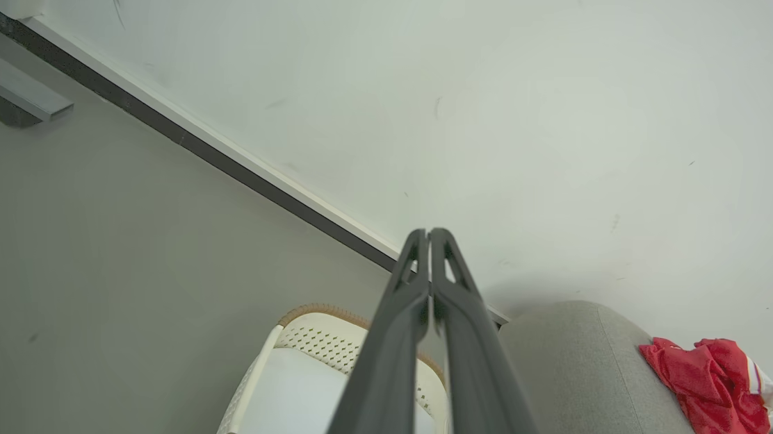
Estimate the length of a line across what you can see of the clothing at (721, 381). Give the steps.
True span ≈ 12.8 cm
Edge pixels: (682, 409), (752, 361)
Span in the image = √((752 − 682)² + (409 − 361)²) = 85 px
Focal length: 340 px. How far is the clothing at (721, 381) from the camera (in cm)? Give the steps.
Distance from the camera = focal length × true span ÷ span in the image = 340 × 12.8 ÷ 85 = 51.2 cm
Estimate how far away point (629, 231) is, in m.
0.698
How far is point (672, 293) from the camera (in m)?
0.801
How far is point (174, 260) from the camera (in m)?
0.511
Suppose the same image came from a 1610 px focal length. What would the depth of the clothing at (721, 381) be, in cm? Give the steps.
Distance from the camera = focal length × true span ÷ span in the image = 1610 × 12.8 ÷ 85 = 242.4 cm
